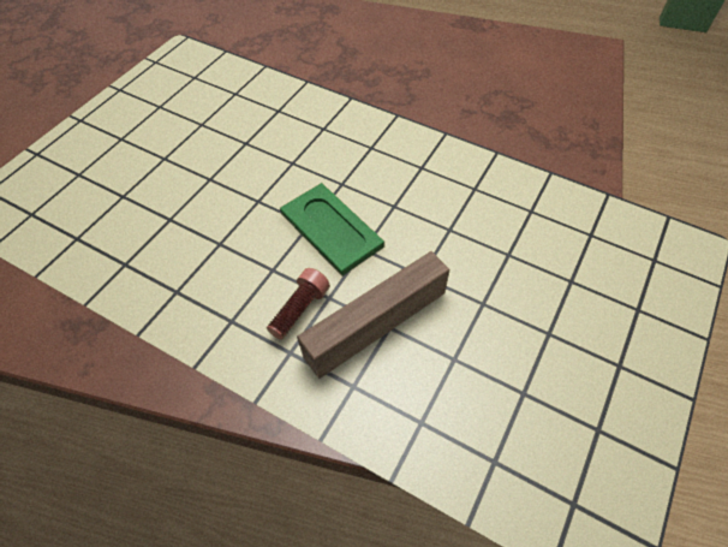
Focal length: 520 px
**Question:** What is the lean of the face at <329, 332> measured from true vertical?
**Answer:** 90°.

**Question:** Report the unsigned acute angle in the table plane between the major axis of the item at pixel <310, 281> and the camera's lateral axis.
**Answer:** 58°.

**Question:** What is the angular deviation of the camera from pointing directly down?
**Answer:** 34°.

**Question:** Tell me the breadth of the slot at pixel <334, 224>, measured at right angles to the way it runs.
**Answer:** 2 cm.

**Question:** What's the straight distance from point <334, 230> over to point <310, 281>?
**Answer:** 7 cm.

